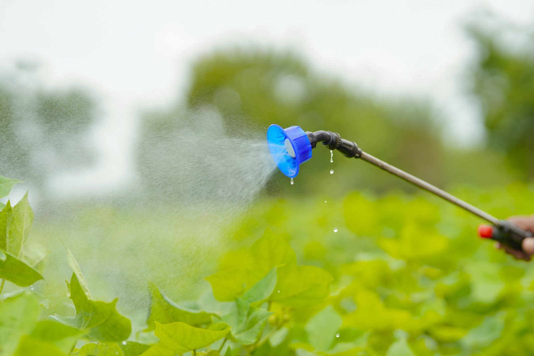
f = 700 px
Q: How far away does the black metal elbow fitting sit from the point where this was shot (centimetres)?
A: Seen from the camera, the black metal elbow fitting lies at a depth of 92.9 centimeters.
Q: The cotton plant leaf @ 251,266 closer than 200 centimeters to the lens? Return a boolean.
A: True
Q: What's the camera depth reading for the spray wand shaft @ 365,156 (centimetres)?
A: The z-distance from the camera to the spray wand shaft @ 365,156 is 97.2 centimeters.
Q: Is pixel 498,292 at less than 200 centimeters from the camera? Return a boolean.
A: True
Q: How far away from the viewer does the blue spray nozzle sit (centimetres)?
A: In camera coordinates, the blue spray nozzle has a depth of 91.7 centimeters.
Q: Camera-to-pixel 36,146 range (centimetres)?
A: From the look of it, pixel 36,146 is 83.2 centimeters from the camera.
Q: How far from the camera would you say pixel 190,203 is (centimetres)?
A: The distance between the lens and pixel 190,203 is 94.5 centimeters.
